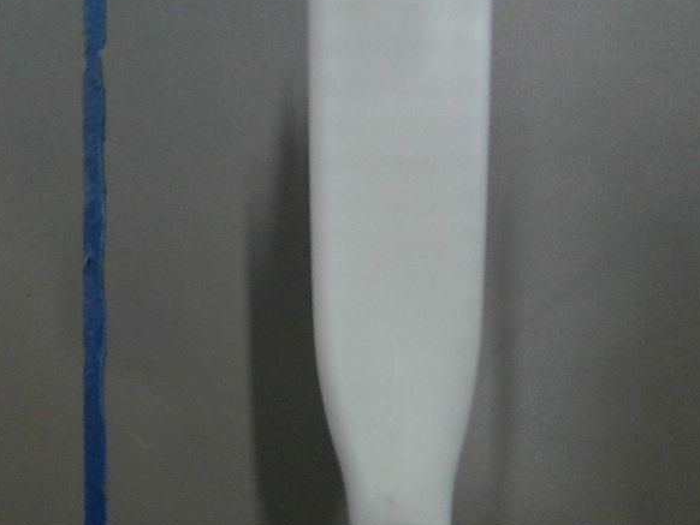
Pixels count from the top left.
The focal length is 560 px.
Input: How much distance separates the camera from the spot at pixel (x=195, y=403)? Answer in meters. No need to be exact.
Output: 0.24 m
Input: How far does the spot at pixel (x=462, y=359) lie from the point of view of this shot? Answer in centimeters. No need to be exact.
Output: 13 cm
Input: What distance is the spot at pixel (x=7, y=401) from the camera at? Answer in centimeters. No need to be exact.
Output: 24 cm
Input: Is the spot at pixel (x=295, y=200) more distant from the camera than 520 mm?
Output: nope
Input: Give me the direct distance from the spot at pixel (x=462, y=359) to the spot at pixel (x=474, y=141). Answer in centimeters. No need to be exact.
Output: 5 cm
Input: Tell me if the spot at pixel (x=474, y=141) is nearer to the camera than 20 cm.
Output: yep
